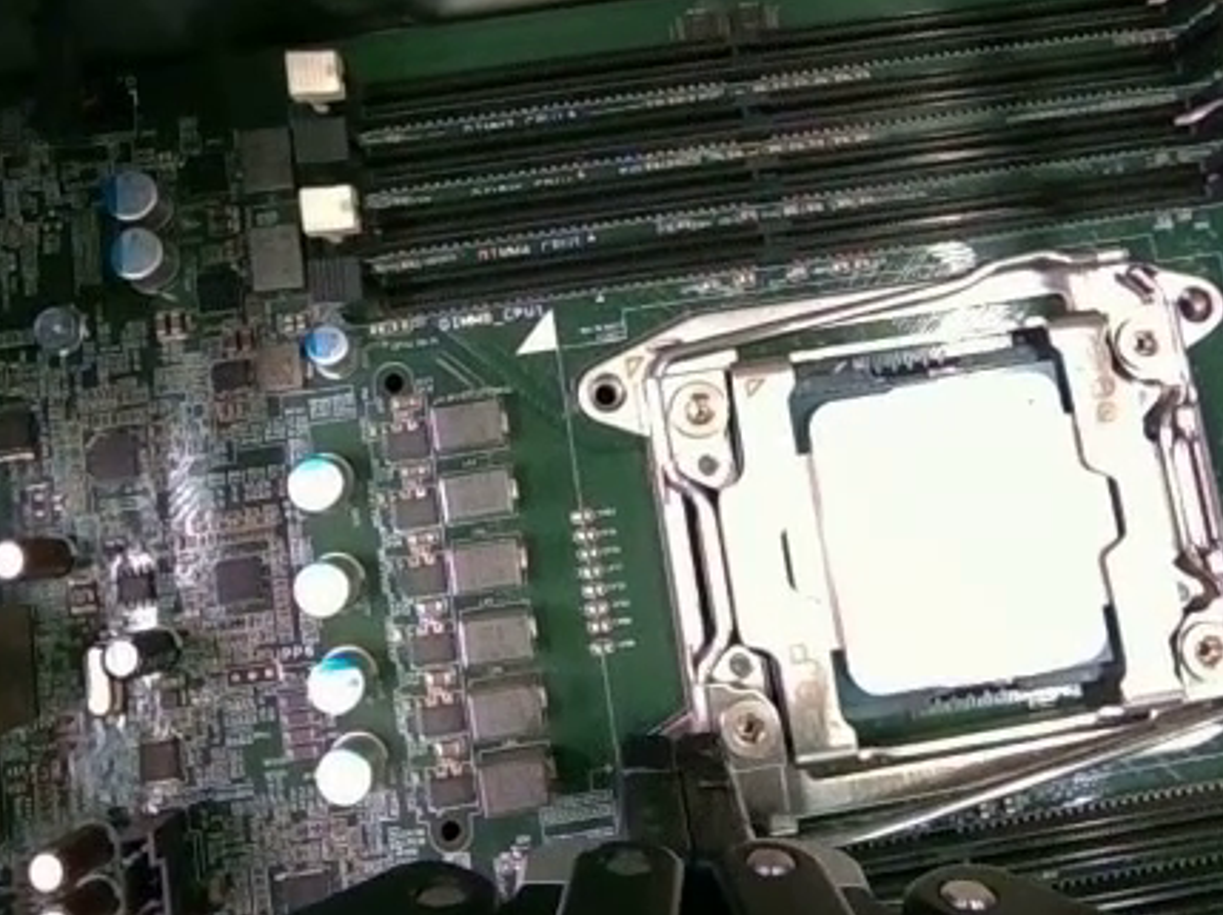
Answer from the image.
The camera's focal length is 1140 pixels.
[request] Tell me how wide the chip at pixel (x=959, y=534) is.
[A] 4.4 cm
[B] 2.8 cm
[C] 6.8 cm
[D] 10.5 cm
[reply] [A]
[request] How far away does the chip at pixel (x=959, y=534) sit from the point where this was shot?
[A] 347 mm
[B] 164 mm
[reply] [B]
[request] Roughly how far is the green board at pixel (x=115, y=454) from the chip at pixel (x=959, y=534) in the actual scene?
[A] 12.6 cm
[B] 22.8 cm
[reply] [A]
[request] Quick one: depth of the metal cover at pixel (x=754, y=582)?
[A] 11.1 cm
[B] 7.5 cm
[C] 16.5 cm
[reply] [C]
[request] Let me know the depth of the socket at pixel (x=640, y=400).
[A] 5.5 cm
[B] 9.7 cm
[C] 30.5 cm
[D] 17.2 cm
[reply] [D]
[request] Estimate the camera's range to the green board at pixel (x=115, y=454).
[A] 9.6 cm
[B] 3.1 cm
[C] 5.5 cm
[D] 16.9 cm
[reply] [D]
